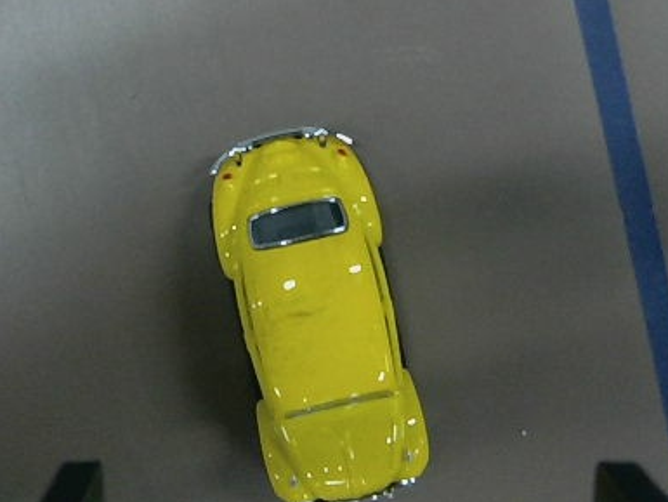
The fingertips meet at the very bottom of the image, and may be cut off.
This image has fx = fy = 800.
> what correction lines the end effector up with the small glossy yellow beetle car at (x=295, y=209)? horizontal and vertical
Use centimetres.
0.8 to the left / 4.7 up
